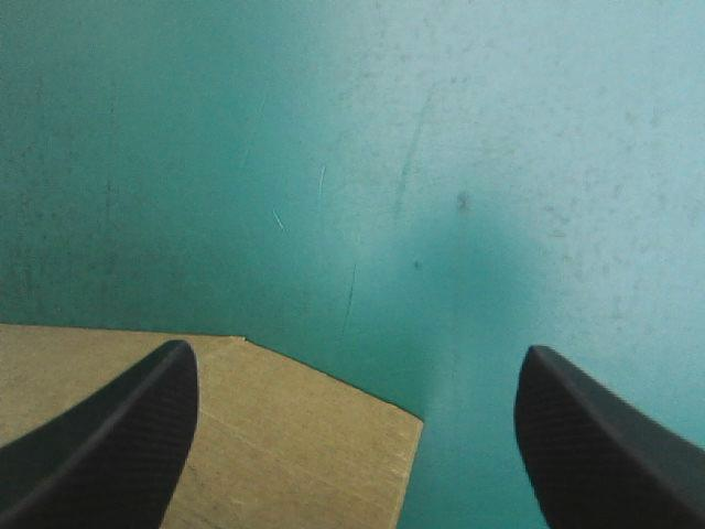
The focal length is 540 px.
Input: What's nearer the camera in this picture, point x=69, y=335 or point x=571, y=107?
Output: point x=571, y=107
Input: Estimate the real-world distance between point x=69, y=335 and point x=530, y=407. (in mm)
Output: 268
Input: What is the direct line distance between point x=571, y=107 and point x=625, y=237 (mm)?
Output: 64
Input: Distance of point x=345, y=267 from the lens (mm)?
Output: 276
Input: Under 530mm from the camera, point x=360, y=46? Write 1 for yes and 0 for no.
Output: 1
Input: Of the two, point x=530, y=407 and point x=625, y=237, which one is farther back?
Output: point x=625, y=237
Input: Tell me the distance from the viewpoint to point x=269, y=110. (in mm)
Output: 281
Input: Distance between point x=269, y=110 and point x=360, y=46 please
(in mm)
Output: 56
